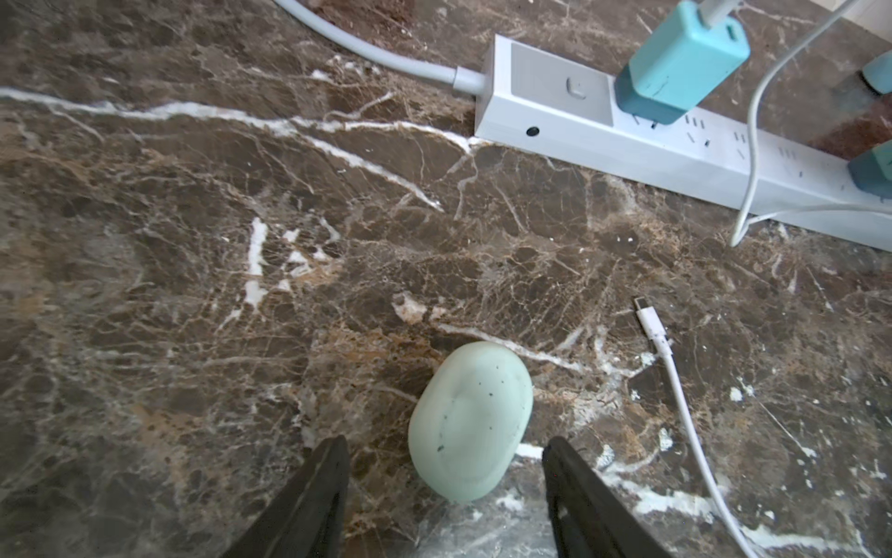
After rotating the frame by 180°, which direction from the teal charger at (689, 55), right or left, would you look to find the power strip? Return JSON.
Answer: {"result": "right"}
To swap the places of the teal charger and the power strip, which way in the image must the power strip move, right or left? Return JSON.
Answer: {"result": "right"}
